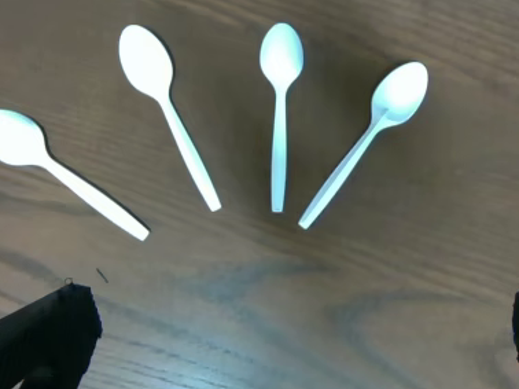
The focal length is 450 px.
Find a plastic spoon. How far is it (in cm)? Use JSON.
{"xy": [146, 61], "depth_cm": 36.4}
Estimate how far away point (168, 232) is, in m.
0.340
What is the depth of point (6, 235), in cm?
33.1
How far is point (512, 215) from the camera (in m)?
0.362
